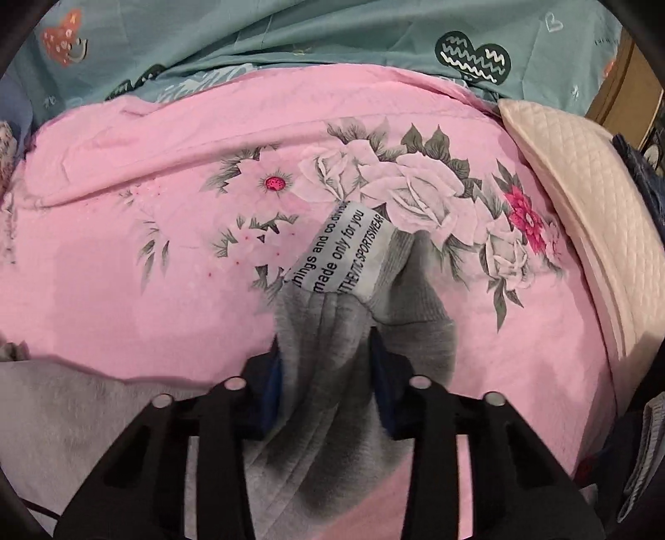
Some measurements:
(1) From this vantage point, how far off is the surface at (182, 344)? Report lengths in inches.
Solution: 4.9
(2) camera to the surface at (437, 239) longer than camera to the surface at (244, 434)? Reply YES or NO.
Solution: YES.
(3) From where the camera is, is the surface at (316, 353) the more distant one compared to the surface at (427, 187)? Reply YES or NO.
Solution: NO.
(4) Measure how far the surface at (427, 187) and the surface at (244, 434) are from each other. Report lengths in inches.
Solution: 8.1
